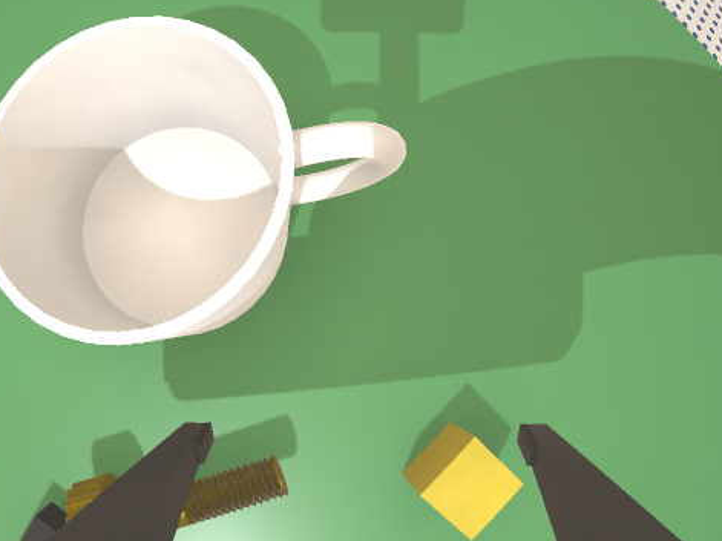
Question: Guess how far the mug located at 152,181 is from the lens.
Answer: 19.3 centimetres

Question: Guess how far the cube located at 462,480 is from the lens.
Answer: 17.6 centimetres

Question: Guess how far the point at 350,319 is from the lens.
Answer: 20.4 centimetres

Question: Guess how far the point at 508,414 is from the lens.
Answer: 21.1 centimetres

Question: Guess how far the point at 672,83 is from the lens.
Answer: 24.3 centimetres

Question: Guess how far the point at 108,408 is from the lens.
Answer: 18.6 centimetres

